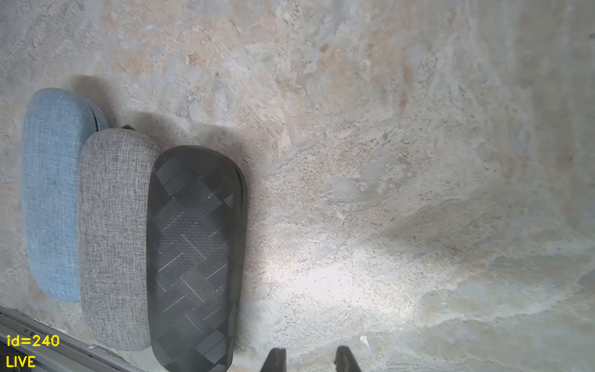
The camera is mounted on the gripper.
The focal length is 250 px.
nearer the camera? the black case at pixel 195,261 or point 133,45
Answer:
The black case at pixel 195,261.
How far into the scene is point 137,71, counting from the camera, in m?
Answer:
0.212 m.
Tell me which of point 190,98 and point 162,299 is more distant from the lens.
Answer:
Point 190,98.
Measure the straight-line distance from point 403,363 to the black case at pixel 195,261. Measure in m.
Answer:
0.146 m.
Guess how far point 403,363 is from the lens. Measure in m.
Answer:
0.150 m.
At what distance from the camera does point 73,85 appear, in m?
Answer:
0.239 m.
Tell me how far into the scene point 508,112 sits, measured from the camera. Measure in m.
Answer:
0.125 m.
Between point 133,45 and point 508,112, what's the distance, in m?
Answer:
0.255 m.
